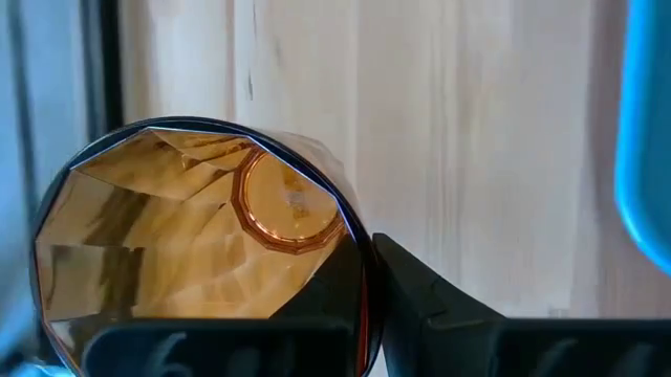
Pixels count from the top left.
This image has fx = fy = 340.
Camera-wise, the spot at pixel column 419, row 285 or the pale wooden table at column 472, row 137, which is closer?
=> Measured from the camera, the closer of the spot at pixel column 419, row 285 and the pale wooden table at column 472, row 137 is the spot at pixel column 419, row 285.
What's the distance between the pale wooden table at column 472, row 137 and the faceted translucent amber cup at column 200, row 236?
=> The Euclidean distance from the pale wooden table at column 472, row 137 to the faceted translucent amber cup at column 200, row 236 measures 166 mm.
What's the z-distance of the spot at pixel column 556, row 254 from the camera?
=> Looking through the camera, the spot at pixel column 556, row 254 is about 207 mm away.
Could you figure out which of the spot at pixel column 428, row 278 and the spot at pixel column 244, row 173 is farther away?
=> Between the spot at pixel column 428, row 278 and the spot at pixel column 244, row 173, the greater distance from the camera belongs to the spot at pixel column 244, row 173.
Give the 3D distance separating the spot at pixel column 419, row 285 and the spot at pixel column 45, row 262.
=> As the crow flies, the spot at pixel column 419, row 285 to the spot at pixel column 45, row 262 is 124 mm.
